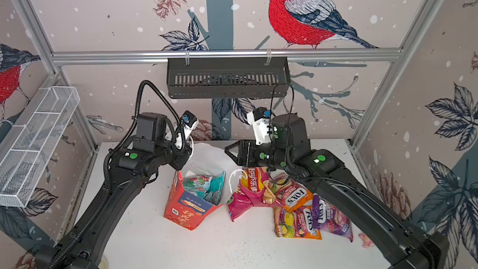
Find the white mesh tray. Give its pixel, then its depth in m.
(15, 178), 0.726 m
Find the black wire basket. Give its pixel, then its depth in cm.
(185, 80), 95.1 cm
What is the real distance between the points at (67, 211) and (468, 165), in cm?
128.5
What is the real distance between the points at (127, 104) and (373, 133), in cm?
104.4
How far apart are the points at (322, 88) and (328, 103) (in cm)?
7.5
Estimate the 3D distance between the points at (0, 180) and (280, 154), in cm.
69.2
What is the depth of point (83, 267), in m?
0.415
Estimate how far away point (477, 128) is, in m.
0.673
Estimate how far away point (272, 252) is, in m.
0.916
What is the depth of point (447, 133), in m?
0.764
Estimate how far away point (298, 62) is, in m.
1.001
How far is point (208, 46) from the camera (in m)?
0.954
